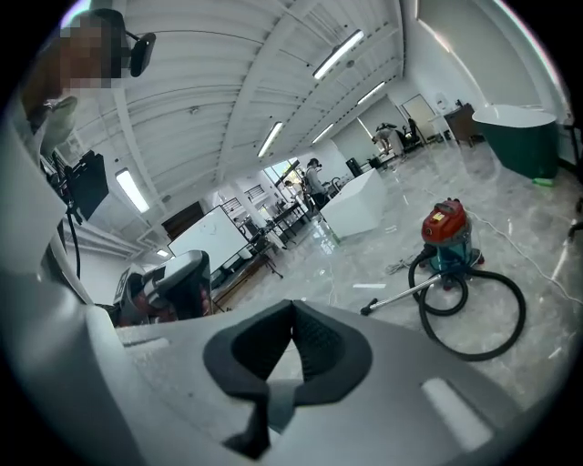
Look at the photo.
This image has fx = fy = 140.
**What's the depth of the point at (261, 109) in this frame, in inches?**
Approx. 85.5 in.

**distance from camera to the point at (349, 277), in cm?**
Approx. 127.3 cm.

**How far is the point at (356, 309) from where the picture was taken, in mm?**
Approx. 903 mm.

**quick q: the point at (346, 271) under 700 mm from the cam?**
No.

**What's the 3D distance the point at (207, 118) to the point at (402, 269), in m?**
Approx. 3.097 m.

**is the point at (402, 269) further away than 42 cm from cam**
Yes.

